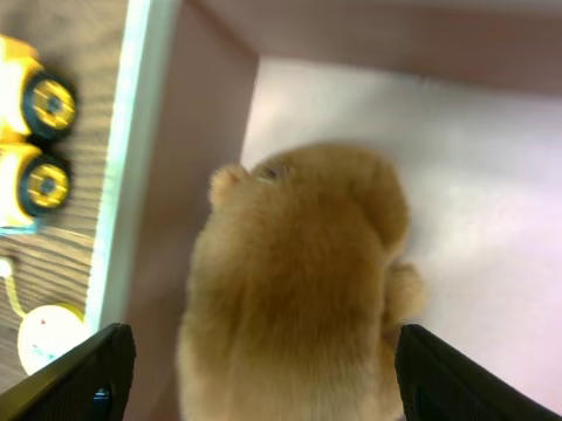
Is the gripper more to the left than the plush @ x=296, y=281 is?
yes
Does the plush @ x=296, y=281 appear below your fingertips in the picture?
no
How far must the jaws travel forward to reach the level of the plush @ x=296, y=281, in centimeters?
1.1cm
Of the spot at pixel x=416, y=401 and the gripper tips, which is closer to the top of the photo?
the gripper tips
